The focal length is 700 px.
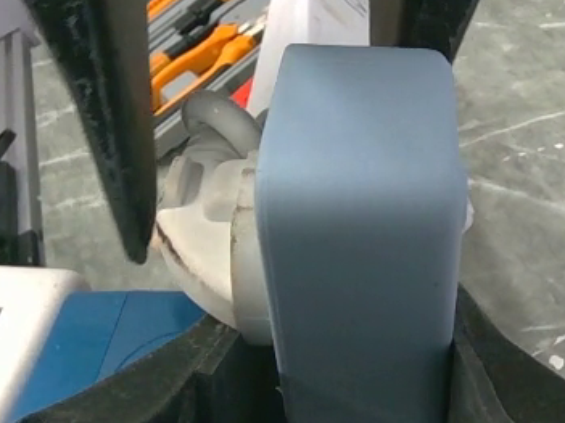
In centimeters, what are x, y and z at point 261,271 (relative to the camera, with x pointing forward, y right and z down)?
(10.7, -0.3, 0.9)

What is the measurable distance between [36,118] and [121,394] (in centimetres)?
56.8

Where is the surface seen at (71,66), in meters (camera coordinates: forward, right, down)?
(0.126, -0.036, -0.025)

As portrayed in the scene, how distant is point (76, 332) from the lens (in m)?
0.165

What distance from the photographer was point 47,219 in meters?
0.528

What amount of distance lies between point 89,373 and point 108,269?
32.2cm

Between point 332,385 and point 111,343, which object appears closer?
point 332,385

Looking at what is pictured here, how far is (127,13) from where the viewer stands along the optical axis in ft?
0.454

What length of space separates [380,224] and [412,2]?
51mm

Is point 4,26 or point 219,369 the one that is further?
point 4,26

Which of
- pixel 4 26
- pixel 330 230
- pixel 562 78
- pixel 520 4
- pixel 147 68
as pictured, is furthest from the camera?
pixel 4 26

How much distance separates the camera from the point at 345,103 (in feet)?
0.325

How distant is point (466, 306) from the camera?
0.121 metres

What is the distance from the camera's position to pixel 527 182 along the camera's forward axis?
367mm

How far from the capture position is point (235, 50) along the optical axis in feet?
1.655

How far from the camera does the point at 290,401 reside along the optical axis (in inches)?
4.38

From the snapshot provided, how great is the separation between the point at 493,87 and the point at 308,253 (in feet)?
1.175

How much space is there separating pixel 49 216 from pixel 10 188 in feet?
0.168

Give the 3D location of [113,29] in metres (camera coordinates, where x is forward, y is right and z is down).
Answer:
(0.126, -0.029, -0.032)

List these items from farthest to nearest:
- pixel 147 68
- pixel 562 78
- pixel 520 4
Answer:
pixel 520 4 → pixel 562 78 → pixel 147 68

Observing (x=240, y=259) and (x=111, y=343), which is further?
(x=111, y=343)

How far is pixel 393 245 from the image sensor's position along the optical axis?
91 millimetres

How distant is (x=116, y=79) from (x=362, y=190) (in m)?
0.061
